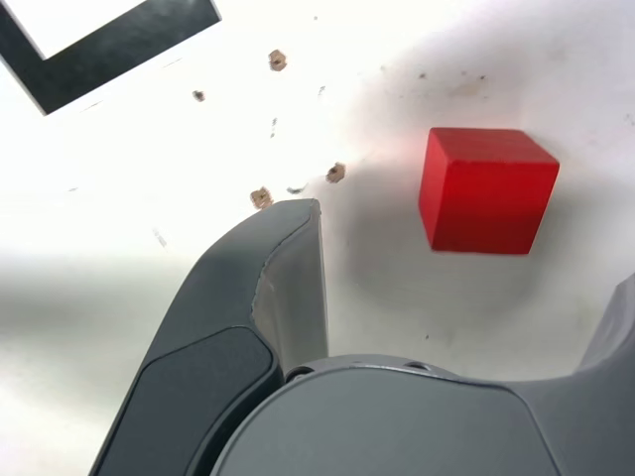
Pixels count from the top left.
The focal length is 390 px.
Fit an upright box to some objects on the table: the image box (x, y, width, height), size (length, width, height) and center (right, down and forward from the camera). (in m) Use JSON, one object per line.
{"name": "red cube", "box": [419, 128, 141, 126], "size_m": [0.040, 0.039, 0.041], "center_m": [0.065, -0.022, 0.160]}

